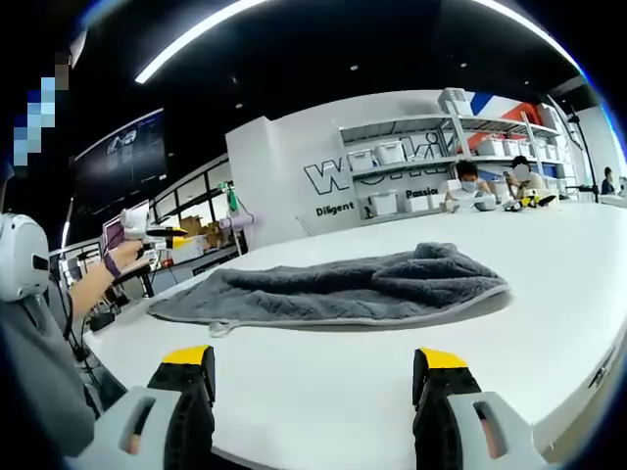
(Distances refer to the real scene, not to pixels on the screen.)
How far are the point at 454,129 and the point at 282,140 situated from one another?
8.564 feet

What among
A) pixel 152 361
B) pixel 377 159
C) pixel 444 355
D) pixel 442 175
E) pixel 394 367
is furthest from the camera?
pixel 442 175

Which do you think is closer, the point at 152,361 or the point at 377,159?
the point at 152,361

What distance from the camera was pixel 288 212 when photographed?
2.78 metres

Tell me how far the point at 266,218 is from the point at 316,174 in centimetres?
94.0

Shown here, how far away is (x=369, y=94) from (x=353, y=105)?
34.2 cm

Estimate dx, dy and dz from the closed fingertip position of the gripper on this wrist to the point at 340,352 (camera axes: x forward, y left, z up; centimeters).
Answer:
(3.2, -1.0, -2.9)

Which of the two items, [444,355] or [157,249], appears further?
[157,249]

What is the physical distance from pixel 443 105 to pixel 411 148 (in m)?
0.87

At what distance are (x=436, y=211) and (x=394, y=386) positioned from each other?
2.30 meters

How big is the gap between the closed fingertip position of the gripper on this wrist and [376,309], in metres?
0.08

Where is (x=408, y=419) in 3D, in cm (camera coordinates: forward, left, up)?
(7.7, -5.1, -9.1)

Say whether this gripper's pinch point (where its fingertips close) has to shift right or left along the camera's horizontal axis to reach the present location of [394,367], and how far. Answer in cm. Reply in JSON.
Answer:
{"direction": "right", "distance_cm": 4.5}

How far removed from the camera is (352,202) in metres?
2.76

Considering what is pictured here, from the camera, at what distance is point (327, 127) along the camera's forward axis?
2.59 meters

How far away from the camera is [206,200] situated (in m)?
3.68

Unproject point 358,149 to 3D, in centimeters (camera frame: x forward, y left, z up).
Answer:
(254.1, -59.3, 142.5)

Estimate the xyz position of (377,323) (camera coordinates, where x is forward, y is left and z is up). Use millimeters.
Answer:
(179, -59, -66)

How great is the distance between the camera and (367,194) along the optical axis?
2670mm

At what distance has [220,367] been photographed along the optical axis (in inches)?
6.37

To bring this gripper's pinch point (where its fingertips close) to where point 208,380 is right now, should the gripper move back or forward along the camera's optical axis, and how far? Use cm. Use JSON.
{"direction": "back", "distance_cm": 5.1}

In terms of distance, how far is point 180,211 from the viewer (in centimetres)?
390.1

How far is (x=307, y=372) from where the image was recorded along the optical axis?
14.3 centimetres

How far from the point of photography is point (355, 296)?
247 millimetres

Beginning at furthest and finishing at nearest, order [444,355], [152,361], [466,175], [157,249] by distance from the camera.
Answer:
[466,175] → [157,249] → [152,361] → [444,355]

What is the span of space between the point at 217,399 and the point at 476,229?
2.132 ft

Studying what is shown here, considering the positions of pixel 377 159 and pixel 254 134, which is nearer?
pixel 377 159
